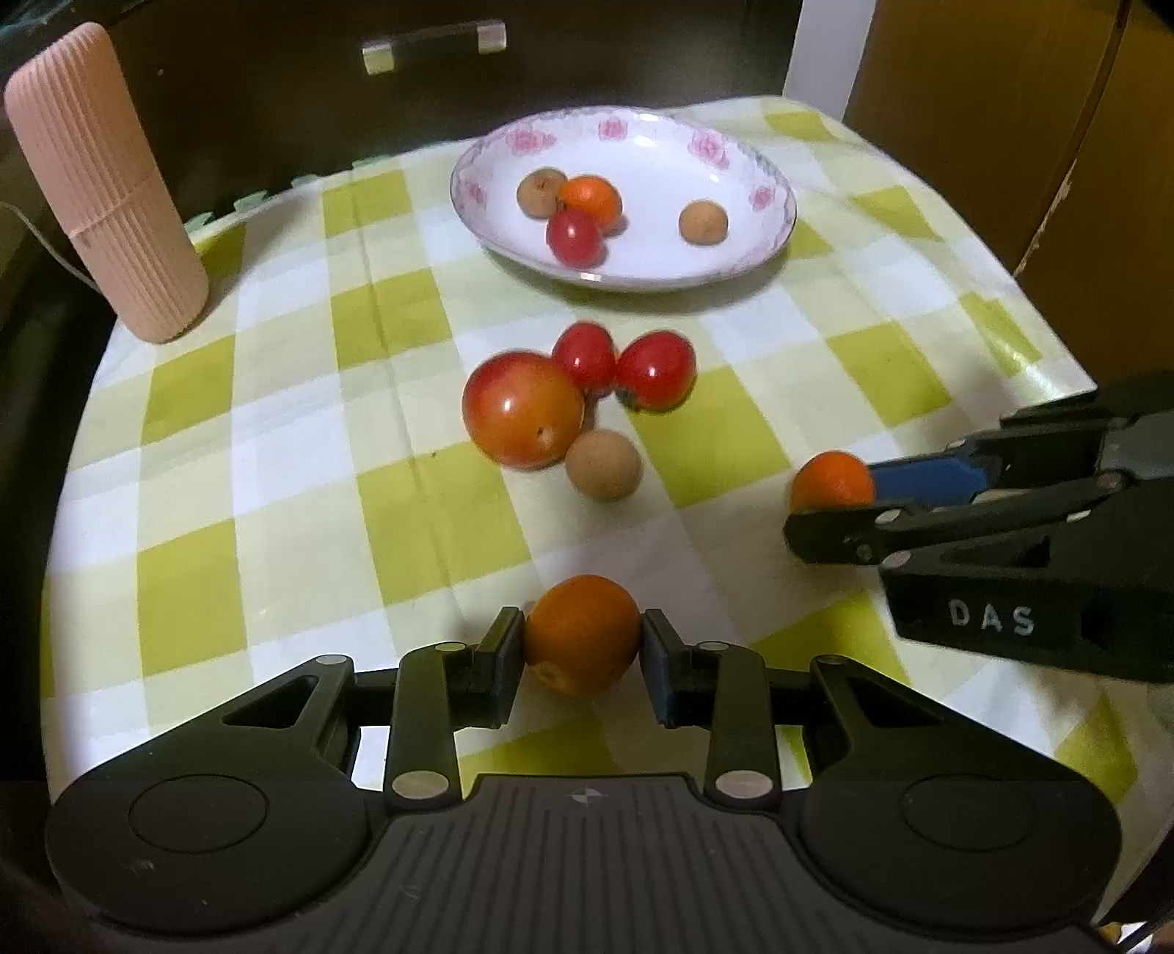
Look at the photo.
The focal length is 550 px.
Query: If every pixel's x is replaced by the image width minus x, which side of the lone longan located at (703, 221) does the large glossy round tomato located at (522, 409) land on, right or left?
Result: Right
Query: The lone longan located at (703, 221) is not as close as the large glossy round tomato located at (522, 409) to which side edge of the photo, right or left?
Result: Left
